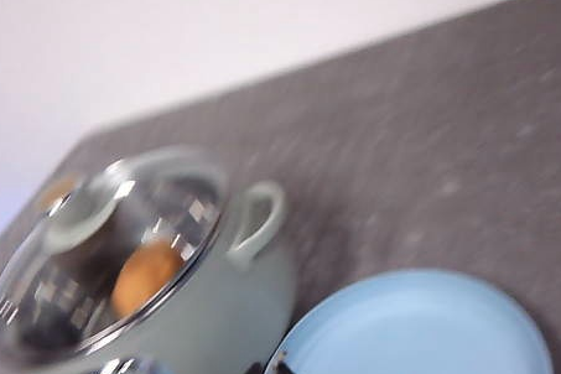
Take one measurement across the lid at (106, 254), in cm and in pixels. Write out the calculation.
Real span ≈ 21.7 cm
Endpoints: (8, 353), (205, 157)
Span in pixels = √((205 - 8)² + (353 - 157)²) = 278 px
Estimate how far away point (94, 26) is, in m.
0.91
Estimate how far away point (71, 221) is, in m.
0.42
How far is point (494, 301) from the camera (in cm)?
38.6
